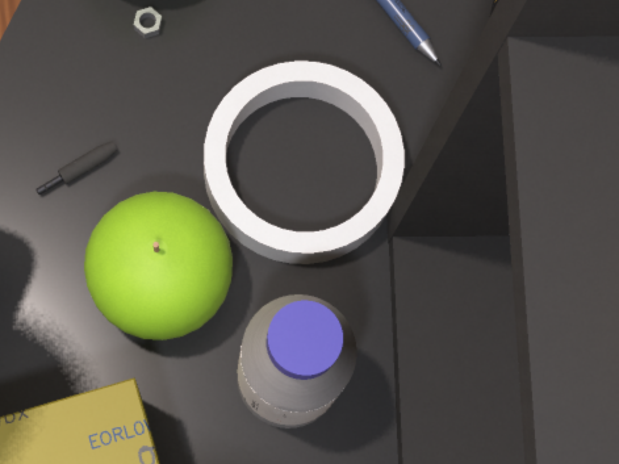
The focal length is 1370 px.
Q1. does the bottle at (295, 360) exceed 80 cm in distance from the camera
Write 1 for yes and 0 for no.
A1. 0

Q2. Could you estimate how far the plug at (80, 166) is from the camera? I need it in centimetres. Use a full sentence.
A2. The plug at (80, 166) has a depth from the camera of 66.5 cm.

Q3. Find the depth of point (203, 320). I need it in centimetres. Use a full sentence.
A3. From the viewpoint of this photo, point (203, 320) is 62.2 cm away.

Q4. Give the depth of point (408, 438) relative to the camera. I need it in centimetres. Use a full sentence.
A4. Point (408, 438) is at a depth of 64.0 cm.

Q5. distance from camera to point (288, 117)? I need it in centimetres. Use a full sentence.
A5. The distance from the camera to point (288, 117) is 68.8 cm.

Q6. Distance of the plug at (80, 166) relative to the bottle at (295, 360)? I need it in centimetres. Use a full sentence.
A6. Measured point to point, the bottle at (295, 360) and the plug at (80, 166) are 18.1 cm apart.

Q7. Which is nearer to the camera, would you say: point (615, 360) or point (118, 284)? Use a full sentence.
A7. Point (615, 360) and point (118, 284) differ in depth, and the closer of them is point (615, 360).

